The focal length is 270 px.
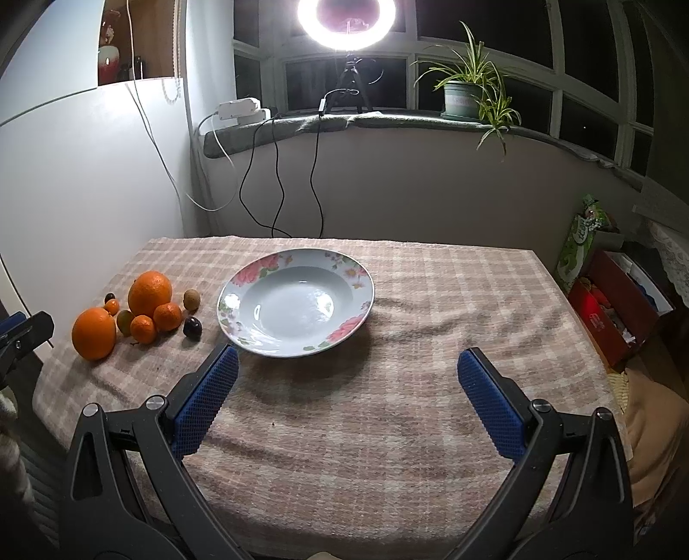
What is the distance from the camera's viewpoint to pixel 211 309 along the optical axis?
312mm

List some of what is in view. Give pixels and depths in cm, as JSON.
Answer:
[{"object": "fruit", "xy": [148, 290], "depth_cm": 27.1}, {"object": "empty floral plate", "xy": [297, 301], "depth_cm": 31.4}, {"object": "potted plant", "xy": [469, 92], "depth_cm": 51.3}]

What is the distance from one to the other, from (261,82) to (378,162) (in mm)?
965

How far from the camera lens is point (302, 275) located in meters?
0.34

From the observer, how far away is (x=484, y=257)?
0.39 m

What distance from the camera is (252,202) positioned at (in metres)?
0.69

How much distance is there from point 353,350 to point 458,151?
0.56 m

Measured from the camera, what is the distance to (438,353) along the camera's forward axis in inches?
9.75

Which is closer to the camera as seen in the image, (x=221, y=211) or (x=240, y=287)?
(x=240, y=287)

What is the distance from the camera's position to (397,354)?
0.829ft

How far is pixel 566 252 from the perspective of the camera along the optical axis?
2.152 feet

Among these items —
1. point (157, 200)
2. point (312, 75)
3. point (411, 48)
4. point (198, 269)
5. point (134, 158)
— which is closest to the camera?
point (198, 269)

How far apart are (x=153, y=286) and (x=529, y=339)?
18.45 inches

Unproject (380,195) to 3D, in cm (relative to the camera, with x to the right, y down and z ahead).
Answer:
(8.8, -19.8, 66.8)

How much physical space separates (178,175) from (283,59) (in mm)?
954

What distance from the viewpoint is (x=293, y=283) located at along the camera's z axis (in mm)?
337

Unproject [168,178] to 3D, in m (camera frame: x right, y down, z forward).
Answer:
(-0.472, -0.249, 0.556)

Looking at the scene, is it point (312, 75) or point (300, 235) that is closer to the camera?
point (300, 235)
